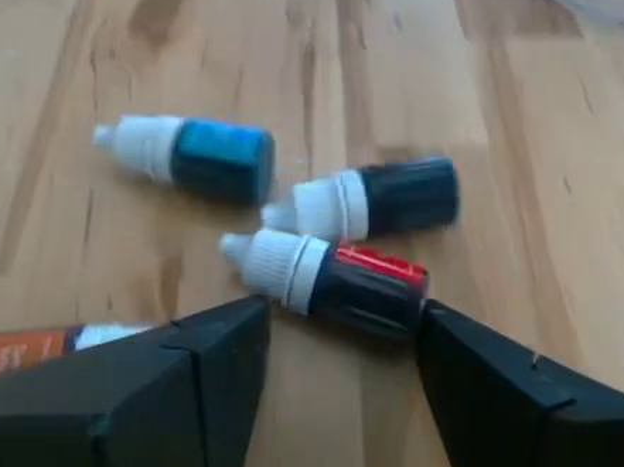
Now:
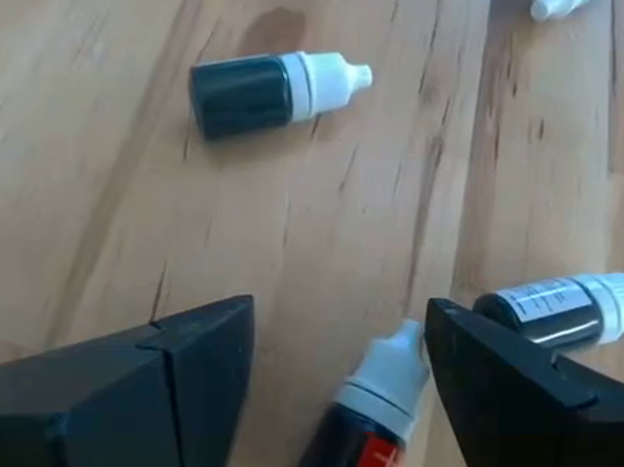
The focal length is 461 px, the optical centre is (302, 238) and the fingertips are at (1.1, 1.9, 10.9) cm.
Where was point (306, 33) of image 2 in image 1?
[183, 3]
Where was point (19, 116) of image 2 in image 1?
out of view
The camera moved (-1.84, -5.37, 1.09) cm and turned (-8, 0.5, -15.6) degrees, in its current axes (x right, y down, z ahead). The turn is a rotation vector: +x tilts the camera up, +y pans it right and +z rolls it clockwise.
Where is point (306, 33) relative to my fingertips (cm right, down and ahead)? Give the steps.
In image 1: (183, 3)
Lens distortion: small
Without the rotation = (183, 3) rotated by (8, -0.5, 15.6) degrees = (251, -112)
Parallax in y = -112 − 33 = -145 px
Pixels from centre = -112 − 238 = -350 px
Depth = (focal length × move down − pixels from centre × move ahead) ÷ parallax = (461 × (-5.37) − (-350) × 1.09) ÷ (-145) = (-2475.57 − (-381.5)) ÷ (-145) = -2094.07 ÷ (-145) = 14.4 cm
Right of the camera = (x − centre x) × depth ÷ focal length = (306 − 302) × 14.4 ÷ 461 = 0.1 cm
Down from the camera = (y − centre y) × depth ÷ focal length = (33 − 238) × 14.4 ÷ 461 = -6.4 cm
From the fingertips = (right, down, depth) − fingertips = (0.1, -6.4, 14.4) − (1.1, 1.9, 10.9) = (-1.0, -8.3, 3.5) cm
Would closing now pinch that exact spot? no
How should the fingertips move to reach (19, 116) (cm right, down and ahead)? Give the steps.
In image 1: out of view, so can't triangulate
Depth ≈ 11.9 cm
Right of the camera = (x − centre x) × depth ÷ focal length = (19 − 302) × 11.9 ÷ 461 = -7.3 cm
Down from the camera = (y − centre y) × depth ÷ focal length = (116 − 238) × 11.9 ÷ 461 = -3.1 cm
From the fingertips = (right, down, depth) − fingertips = (-7.3, -3.1, 11.9) − (1.1, 1.9, 10.9) = (-8.4, -5.0, 1.0) cm
Would closing now pinch that exact spot? no
